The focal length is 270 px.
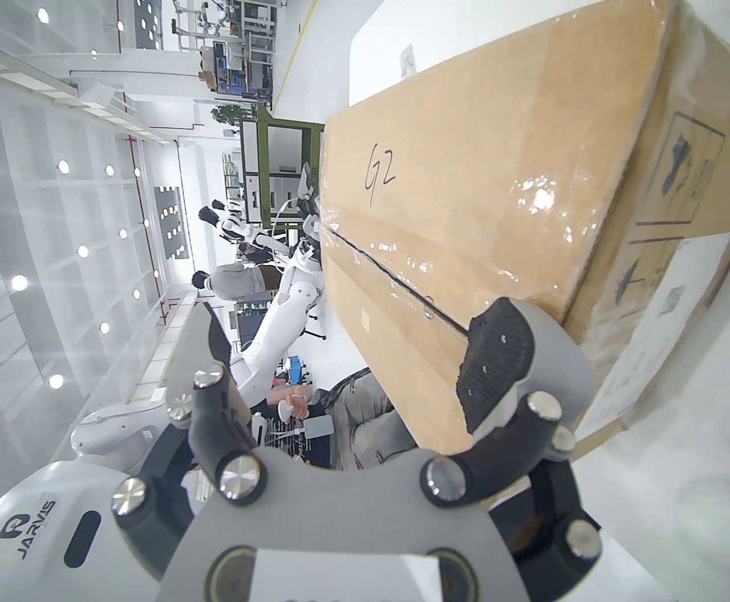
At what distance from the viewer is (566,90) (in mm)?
76

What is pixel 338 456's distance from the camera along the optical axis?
0.98m

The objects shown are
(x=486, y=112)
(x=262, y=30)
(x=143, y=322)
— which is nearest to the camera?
(x=486, y=112)

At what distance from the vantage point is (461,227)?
13.0 centimetres

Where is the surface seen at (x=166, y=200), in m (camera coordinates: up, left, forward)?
(2.072, 4.270, 6.056)

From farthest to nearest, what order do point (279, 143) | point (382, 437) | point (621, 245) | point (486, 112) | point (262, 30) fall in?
point (262, 30)
point (279, 143)
point (382, 437)
point (486, 112)
point (621, 245)

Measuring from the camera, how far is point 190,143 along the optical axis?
19.244 feet

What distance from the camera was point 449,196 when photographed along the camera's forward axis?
13.5 centimetres

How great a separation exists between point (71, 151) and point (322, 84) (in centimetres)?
476.3

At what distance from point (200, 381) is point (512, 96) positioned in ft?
0.47

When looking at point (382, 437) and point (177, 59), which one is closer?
point (382, 437)

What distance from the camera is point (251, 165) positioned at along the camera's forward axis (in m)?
1.88

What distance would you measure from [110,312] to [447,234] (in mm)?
6694

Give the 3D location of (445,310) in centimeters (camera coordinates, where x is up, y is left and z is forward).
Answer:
(-1.1, -4.9, 14.9)

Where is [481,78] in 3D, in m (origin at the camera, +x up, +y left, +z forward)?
(0.089, -0.052, 0.107)

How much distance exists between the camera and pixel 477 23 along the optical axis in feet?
0.94

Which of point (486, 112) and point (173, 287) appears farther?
point (173, 287)

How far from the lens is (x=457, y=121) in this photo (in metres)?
0.12

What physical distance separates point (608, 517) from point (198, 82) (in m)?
7.46

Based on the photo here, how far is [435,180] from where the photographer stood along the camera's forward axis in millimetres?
143

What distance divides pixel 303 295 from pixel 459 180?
0.46m

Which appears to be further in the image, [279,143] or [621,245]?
[279,143]

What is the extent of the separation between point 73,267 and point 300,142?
16.284 ft
